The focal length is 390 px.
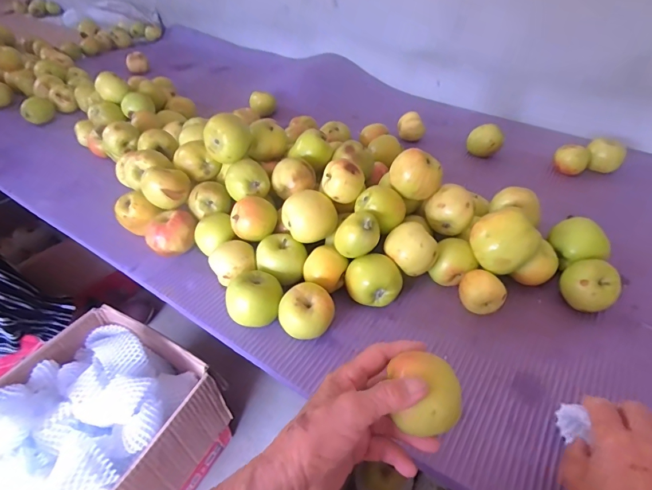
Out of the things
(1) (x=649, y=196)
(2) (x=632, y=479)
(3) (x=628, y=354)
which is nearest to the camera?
(2) (x=632, y=479)

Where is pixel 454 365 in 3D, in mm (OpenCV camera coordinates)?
(143, 133, 433)

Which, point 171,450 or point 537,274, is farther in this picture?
point 171,450

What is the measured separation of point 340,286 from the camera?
0.492m

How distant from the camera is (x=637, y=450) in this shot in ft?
0.927

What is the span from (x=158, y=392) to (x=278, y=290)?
28.9cm

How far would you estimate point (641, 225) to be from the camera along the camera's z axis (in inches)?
25.22

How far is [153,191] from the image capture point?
1.745ft

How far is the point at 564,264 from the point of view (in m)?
0.501

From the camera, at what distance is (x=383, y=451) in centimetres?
30.3

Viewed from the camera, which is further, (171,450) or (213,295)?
(171,450)

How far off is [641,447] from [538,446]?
0.322 feet

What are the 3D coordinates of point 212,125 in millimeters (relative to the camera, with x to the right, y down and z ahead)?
(-153, -159, 523)

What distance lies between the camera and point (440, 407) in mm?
274

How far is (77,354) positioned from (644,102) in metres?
1.109

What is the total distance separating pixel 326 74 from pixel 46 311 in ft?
2.767

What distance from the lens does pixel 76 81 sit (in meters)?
0.914

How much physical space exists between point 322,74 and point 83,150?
1.983 feet

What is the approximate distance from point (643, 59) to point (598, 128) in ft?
0.426

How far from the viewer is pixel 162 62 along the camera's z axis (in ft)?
3.981

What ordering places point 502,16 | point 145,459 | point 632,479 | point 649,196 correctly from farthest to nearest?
point 502,16
point 649,196
point 145,459
point 632,479

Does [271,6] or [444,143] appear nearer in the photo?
[444,143]

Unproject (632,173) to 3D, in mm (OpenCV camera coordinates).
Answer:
(554, -129, 704)
